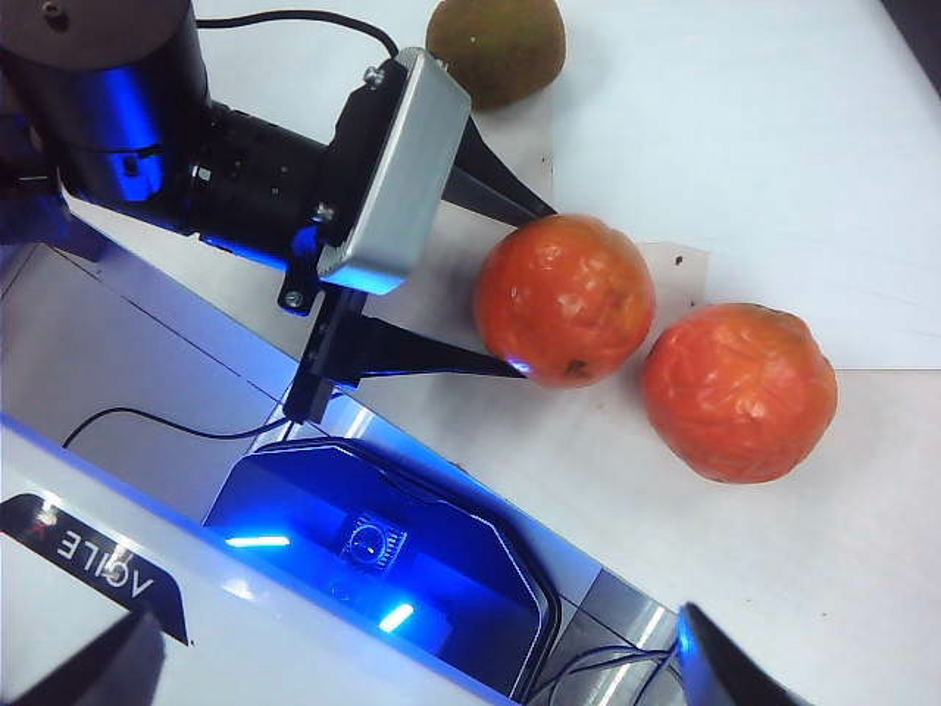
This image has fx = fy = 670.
Looking from the camera, where would a wedge on the kiwi at (x=502, y=47) stop it from drifting sideways into the fruit at (x=740, y=381), left or right?
Options: left | right
right

Which of the fruit at (x=740, y=381) or the kiwi at (x=502, y=47) leaves more empty space between itself and the bottom of the image?
Options: the fruit | the kiwi
the kiwi

Scanning this photo from top to bottom, which of the fruit at (x=740, y=381) or the kiwi at (x=502, y=47) do you reach last?
Options: the kiwi | the fruit
the fruit

If I put my fingers on the right side of the fruit at (x=740, y=381), from the camera's view, are they between the fruit at (x=740, y=381) and the kiwi at (x=502, y=47)?
Options: no | yes
no

